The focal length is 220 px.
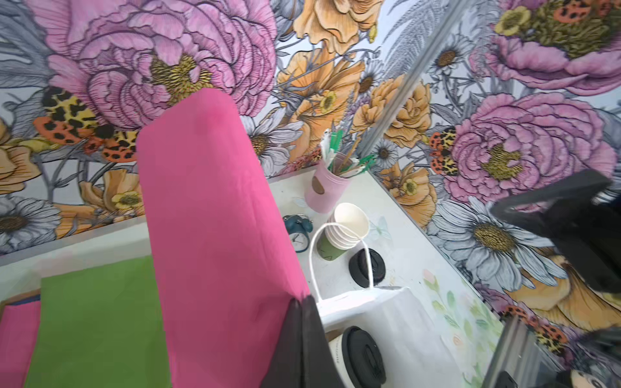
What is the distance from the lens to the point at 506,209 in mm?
192

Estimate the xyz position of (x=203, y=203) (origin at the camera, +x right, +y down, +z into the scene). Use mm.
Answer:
(-52, 8, 114)

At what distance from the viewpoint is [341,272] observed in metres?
0.589

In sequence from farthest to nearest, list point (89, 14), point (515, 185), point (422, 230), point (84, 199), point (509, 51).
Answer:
point (422, 230)
point (515, 185)
point (509, 51)
point (84, 199)
point (89, 14)

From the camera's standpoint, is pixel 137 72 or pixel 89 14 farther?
pixel 137 72

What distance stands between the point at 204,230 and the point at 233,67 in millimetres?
381

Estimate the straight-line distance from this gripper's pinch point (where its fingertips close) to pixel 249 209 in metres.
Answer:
0.050

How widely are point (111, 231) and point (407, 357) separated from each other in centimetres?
61.9

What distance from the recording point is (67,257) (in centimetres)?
41.7

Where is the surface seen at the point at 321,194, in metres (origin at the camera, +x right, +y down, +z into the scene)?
(0.054, 0.020, 0.637)

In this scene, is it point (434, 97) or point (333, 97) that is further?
point (434, 97)

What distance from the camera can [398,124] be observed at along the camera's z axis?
2.785 ft

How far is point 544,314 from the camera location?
64.5 cm

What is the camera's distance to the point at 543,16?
513 millimetres

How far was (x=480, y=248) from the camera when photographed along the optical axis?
73.4cm

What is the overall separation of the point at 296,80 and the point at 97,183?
1.479 ft

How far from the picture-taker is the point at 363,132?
88.9cm

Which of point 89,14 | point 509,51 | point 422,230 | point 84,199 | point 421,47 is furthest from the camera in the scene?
point 422,230

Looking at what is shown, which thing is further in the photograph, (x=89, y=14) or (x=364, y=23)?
(x=364, y=23)

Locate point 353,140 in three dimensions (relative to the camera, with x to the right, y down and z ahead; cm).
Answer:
(20.6, -17.8, 89.0)

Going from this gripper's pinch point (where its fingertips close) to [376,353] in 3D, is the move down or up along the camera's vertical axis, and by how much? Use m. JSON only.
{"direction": "down", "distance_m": 0.209}

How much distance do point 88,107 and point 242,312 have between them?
408 mm

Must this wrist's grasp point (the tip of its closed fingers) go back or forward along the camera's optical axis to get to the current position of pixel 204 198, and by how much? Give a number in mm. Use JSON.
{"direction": "forward", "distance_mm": 20}

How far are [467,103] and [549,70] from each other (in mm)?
169

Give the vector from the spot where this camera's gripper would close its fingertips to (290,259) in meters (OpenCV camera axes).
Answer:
(-0.005, -0.020, 0.004)

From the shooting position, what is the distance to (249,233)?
102mm

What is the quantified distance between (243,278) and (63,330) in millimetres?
433
